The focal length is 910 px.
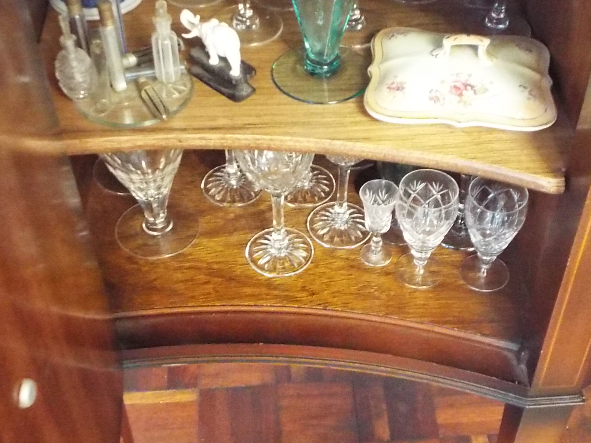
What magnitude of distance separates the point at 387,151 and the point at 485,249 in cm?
22

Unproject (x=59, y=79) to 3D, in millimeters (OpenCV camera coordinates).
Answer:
(-172, -103, 684)

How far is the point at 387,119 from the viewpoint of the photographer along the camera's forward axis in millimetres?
653

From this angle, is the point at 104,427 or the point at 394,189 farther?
the point at 394,189

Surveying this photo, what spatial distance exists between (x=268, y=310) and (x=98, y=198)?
213 millimetres

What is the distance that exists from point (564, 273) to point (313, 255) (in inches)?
10.4

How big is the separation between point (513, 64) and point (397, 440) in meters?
0.68

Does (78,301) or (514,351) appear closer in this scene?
(78,301)

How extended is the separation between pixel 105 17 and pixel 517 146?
30 cm

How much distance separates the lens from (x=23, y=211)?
49cm

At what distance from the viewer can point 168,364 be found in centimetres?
82

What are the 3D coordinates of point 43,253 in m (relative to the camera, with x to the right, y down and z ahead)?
(-0.14, 0.02, 0.53)

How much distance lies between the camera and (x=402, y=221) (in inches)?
31.3

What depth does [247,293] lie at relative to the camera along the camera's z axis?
81cm

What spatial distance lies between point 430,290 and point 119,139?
0.32 meters

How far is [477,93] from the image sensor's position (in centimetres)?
66

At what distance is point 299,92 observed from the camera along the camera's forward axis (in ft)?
2.23

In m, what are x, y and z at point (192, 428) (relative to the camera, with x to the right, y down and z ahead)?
(-0.14, 0.29, 1.25)

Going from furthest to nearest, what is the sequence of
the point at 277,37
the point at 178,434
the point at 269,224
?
the point at 178,434 → the point at 269,224 → the point at 277,37

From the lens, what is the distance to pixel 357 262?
84 cm

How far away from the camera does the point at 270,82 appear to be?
0.69 m

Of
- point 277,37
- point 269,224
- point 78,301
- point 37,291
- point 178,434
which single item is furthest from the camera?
point 178,434

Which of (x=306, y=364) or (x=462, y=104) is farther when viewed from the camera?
(x=306, y=364)
